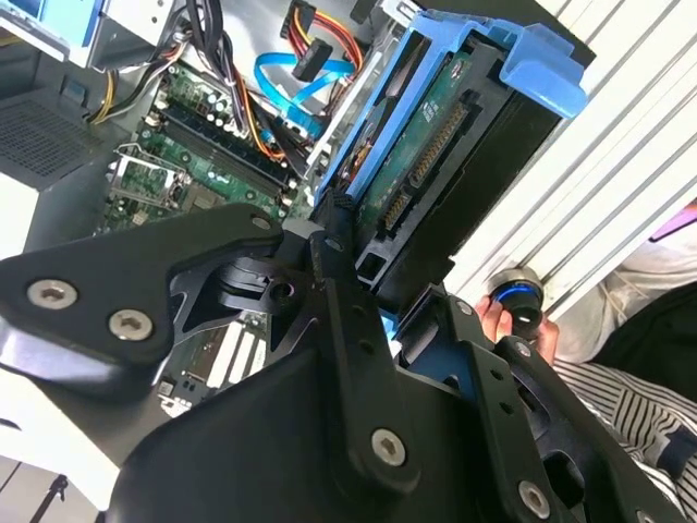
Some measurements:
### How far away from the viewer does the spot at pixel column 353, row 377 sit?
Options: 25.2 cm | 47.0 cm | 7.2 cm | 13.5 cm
7.2 cm

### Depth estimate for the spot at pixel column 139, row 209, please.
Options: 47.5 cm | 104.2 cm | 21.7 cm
47.5 cm

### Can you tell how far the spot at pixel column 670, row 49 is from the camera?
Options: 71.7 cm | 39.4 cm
39.4 cm

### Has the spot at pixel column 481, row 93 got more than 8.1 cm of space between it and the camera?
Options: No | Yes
Yes

